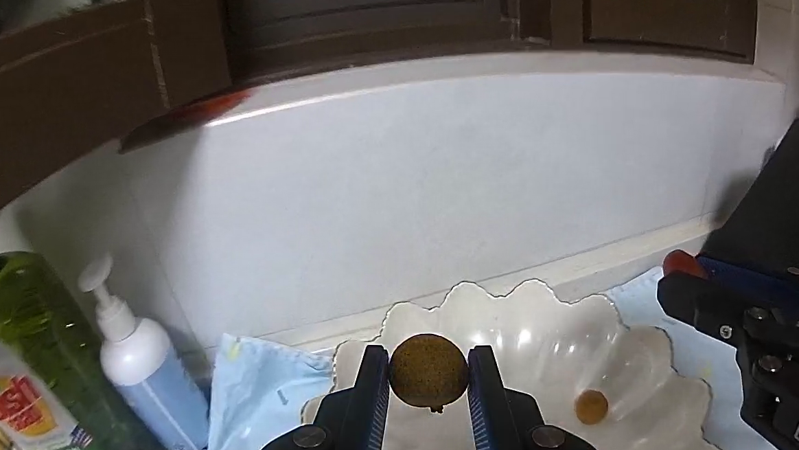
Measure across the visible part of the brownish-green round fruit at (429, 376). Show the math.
Real size ≈ 2.1 cm
Opposite edges: (429, 334), (429, 408)
Size in pixels = 408 - 334 = 74 px
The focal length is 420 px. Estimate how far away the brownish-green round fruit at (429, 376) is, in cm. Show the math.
Depth = focal length × real size / size in pixels = 420 × 2.1 / 74 = 11.9 cm
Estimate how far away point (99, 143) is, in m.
0.161
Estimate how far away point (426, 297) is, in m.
0.377
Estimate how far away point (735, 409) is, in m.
0.287
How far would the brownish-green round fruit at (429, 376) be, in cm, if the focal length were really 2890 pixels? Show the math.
Depth = focal length × real size / size in pixels = 2890 × 2.1 / 74 = 82.0 cm
